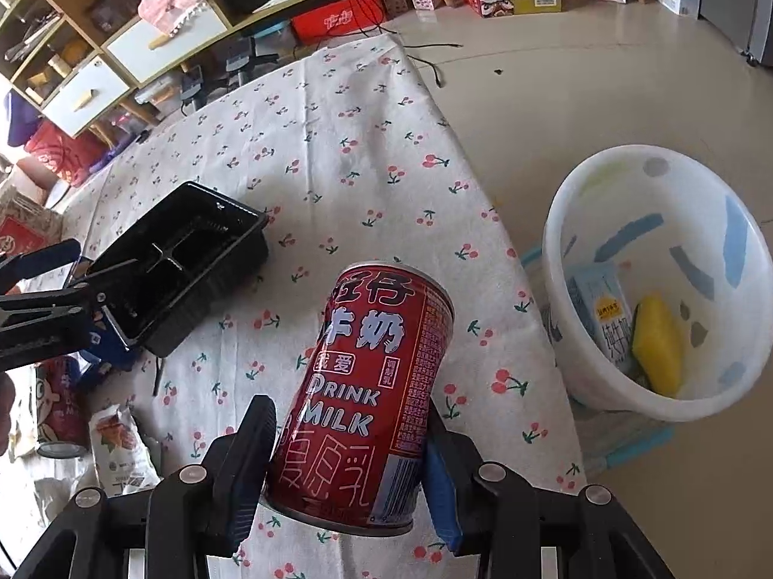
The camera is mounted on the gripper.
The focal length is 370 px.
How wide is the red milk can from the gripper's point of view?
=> 3.5cm
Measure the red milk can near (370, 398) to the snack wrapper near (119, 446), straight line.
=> 24.1cm
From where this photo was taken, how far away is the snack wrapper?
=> 23.0cm
